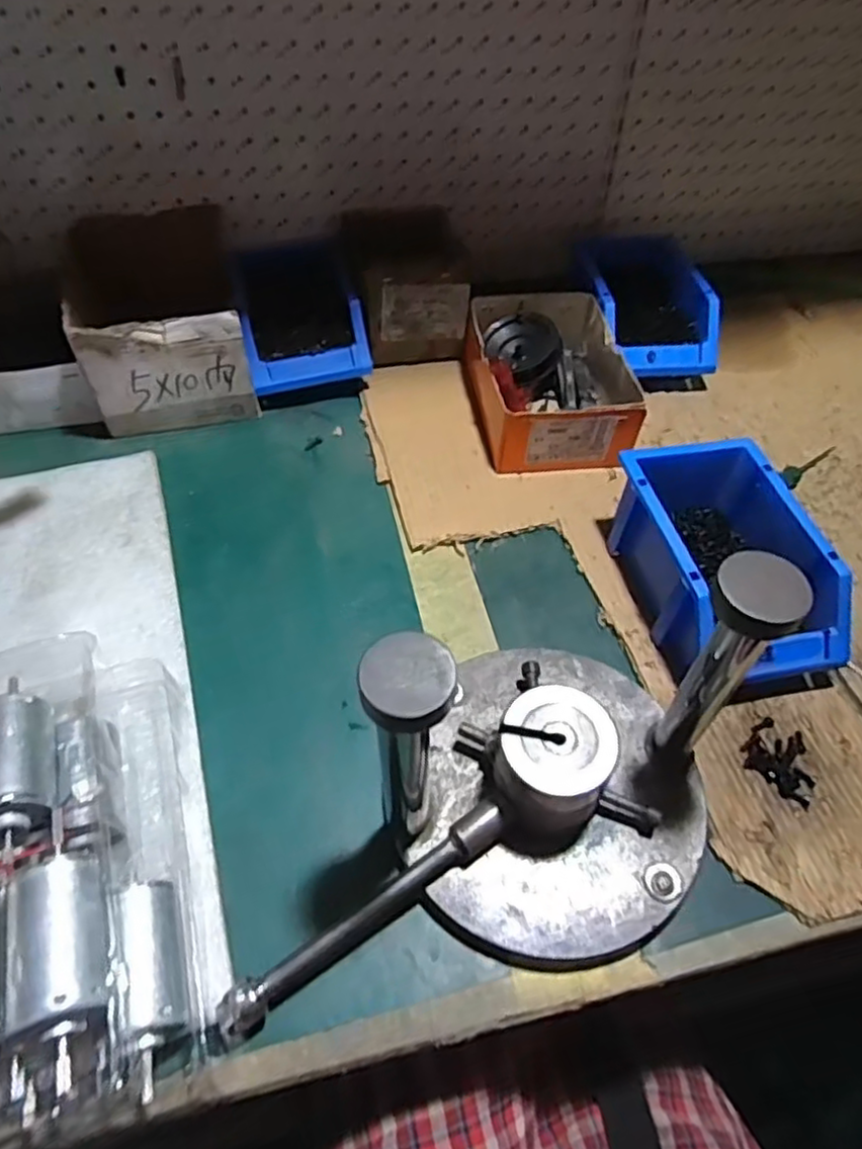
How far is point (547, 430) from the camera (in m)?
0.615
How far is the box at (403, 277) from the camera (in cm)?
72.0
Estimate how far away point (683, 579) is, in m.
0.473
